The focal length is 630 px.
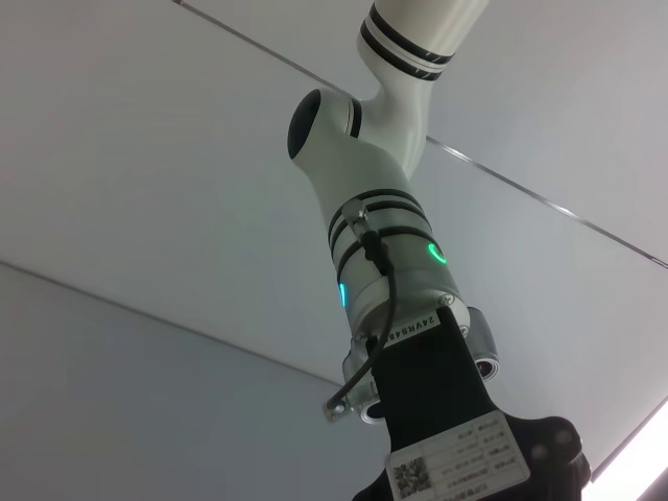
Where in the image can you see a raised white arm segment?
[381,231]

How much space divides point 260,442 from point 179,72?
410 millimetres

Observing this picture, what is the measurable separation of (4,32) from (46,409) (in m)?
0.379

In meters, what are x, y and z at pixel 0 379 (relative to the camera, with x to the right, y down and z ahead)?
(-0.314, 0.118, 0.588)

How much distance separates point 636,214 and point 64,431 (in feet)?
2.253

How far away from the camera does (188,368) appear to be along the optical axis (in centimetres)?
73.8

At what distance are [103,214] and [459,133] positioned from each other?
424 millimetres

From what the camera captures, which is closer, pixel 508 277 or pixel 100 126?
pixel 100 126

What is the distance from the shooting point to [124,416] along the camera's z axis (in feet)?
2.049

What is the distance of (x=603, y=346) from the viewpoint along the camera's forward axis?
0.885m

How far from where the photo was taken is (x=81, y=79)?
676 mm

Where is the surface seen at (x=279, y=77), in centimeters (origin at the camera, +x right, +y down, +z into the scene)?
(-6.8, -19.1, 69.7)

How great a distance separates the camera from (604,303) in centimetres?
85.3

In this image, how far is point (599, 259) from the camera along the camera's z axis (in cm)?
82.2

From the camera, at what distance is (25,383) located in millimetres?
599

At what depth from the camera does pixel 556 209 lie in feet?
2.555
